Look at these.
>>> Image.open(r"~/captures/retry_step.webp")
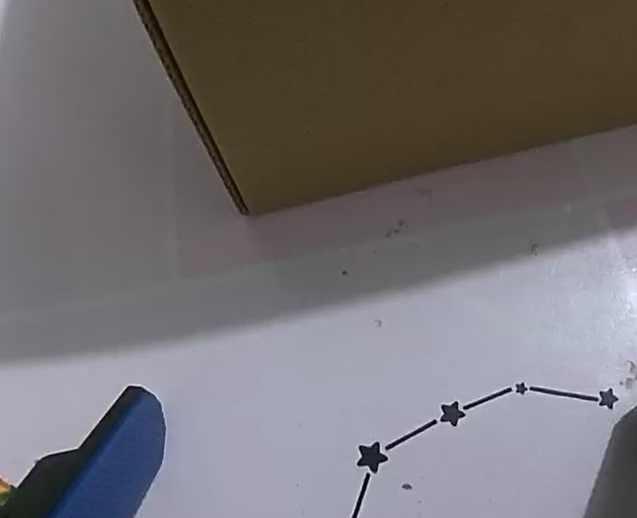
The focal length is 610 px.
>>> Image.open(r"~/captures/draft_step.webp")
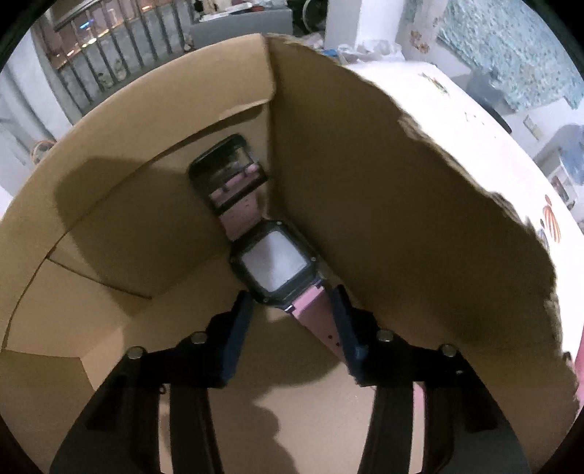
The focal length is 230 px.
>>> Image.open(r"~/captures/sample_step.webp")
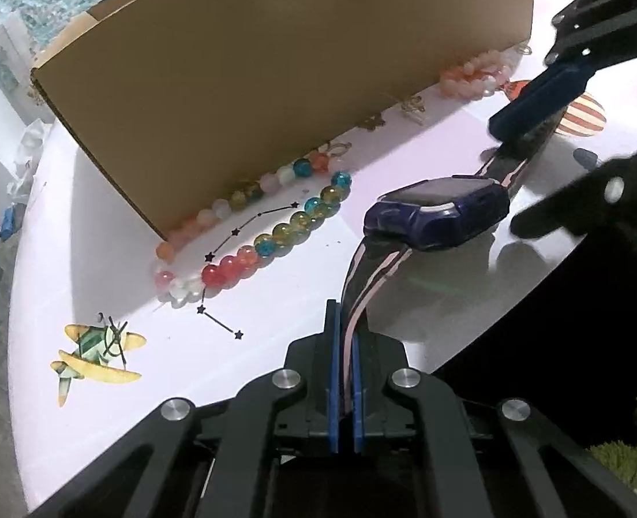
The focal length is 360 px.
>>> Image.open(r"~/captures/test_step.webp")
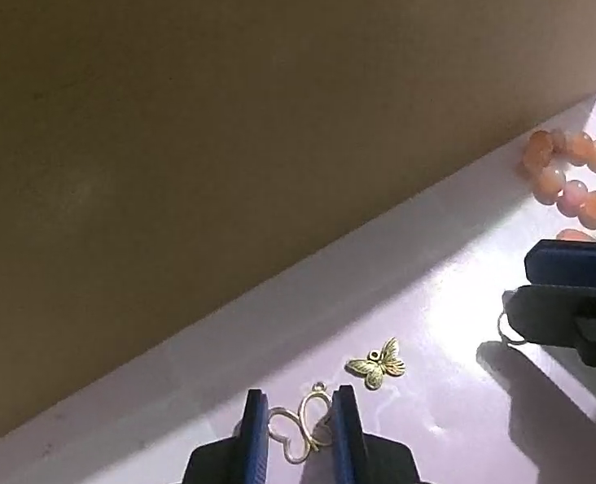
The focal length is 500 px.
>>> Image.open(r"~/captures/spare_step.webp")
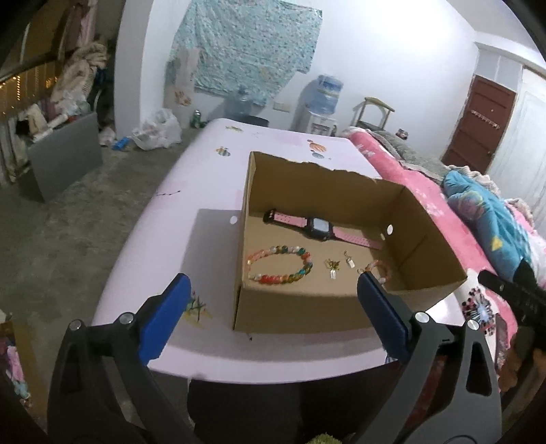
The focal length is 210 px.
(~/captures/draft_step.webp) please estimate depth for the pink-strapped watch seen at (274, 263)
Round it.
About 15 cm.

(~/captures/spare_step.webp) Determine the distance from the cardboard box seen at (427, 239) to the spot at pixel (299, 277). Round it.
About 22 cm.

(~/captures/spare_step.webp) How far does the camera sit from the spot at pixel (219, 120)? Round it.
About 70 cm.

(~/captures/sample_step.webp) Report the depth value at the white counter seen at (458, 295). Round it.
About 13 cm.

